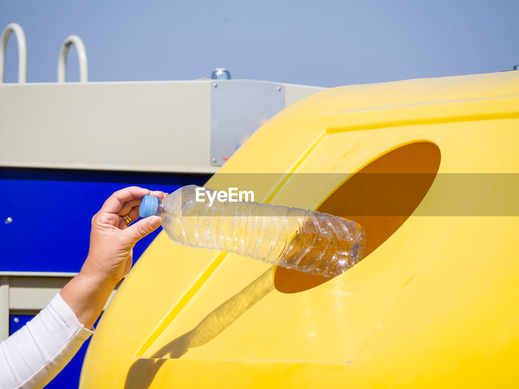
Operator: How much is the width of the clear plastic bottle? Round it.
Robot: About 8 cm
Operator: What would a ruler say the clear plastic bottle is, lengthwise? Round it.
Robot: About 34 cm
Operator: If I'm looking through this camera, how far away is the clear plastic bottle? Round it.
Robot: About 102 cm
